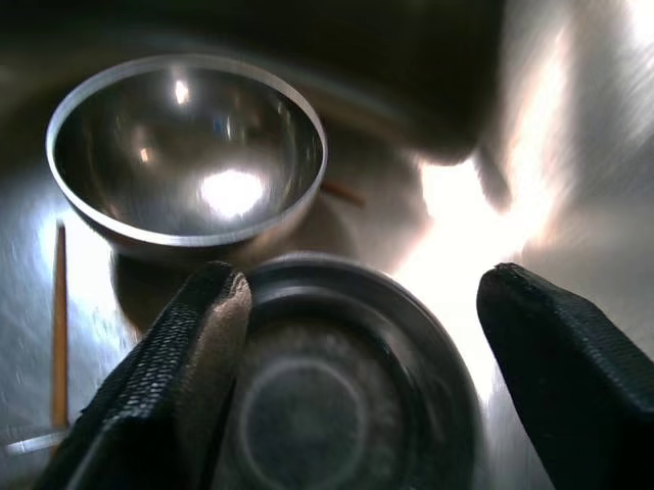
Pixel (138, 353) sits 6.6 cm from the camera.
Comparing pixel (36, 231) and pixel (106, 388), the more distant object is pixel (36, 231).
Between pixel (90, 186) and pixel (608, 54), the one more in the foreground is pixel (608, 54).
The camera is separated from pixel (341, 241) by 28.1 cm.
